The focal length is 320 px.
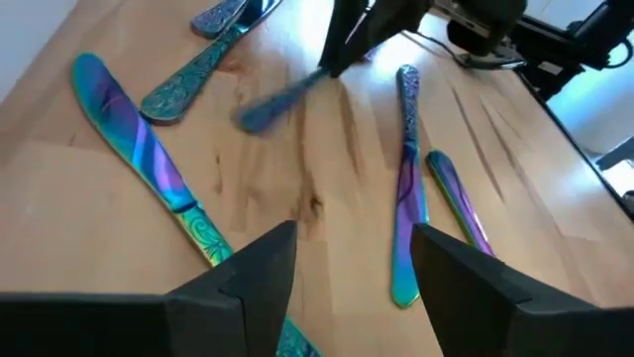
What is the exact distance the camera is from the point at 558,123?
34.2cm

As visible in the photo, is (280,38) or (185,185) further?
(280,38)

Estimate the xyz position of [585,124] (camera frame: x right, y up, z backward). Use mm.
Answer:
(1910, 412, -2274)

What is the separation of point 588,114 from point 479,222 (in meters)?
2.80

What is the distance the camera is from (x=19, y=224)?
0.11m

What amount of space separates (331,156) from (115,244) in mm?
115

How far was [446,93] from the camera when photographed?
29.1 cm

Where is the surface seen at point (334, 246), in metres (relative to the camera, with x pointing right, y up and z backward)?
(0.007, -0.030, -0.150)

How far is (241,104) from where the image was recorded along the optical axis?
0.619ft

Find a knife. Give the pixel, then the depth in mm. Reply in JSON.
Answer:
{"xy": [149, 163], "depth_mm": 141}

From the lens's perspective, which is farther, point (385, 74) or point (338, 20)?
point (385, 74)

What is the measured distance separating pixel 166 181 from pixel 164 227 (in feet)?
0.07

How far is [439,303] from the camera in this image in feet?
0.26

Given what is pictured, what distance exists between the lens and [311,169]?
0.18m

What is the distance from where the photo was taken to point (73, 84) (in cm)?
15.5

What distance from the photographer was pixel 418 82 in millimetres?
280

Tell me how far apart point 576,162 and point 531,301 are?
1.031 ft
